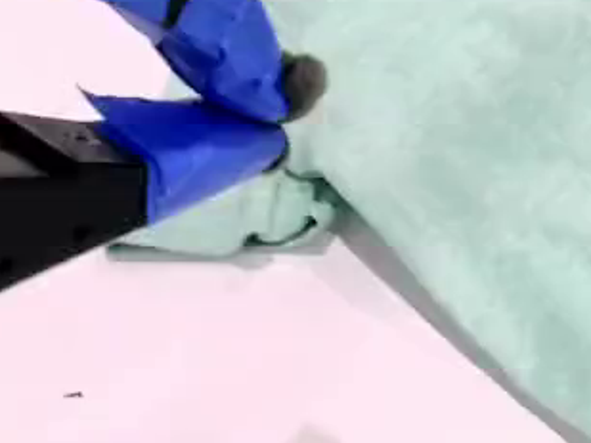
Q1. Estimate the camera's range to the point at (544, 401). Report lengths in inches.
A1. It's 5.3 inches away.

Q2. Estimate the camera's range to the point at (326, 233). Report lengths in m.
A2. It's roughly 0.178 meters from the lens.

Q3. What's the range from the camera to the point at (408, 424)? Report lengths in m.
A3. It's about 0.149 meters away.

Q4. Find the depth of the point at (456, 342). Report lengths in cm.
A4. About 15.1 centimeters from the camera.

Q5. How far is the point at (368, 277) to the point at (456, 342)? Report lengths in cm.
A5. roughly 2.6 centimeters

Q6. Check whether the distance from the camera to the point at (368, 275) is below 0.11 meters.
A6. no

